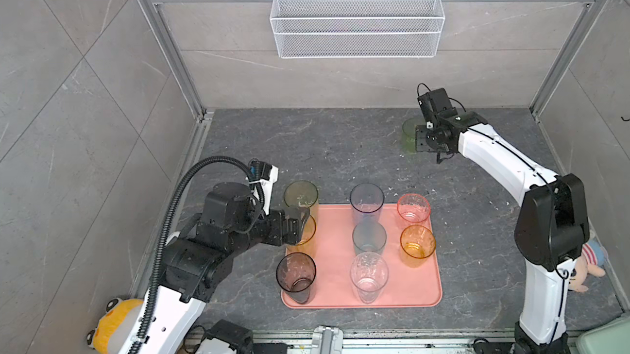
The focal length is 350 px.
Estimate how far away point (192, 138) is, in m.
1.22
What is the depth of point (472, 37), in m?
1.06
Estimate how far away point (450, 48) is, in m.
1.08
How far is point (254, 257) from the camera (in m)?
0.90
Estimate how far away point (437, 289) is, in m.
0.84
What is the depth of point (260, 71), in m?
1.16
